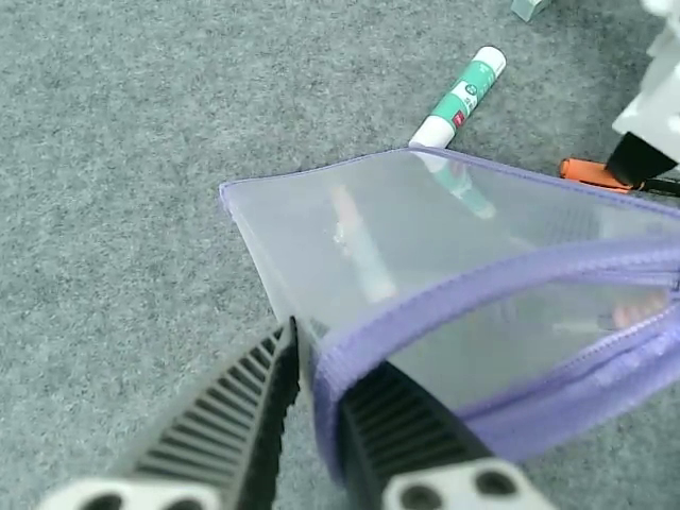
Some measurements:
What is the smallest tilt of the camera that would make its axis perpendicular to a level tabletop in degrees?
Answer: 15°
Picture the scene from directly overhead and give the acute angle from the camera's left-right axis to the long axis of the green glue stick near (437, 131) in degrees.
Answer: 53°
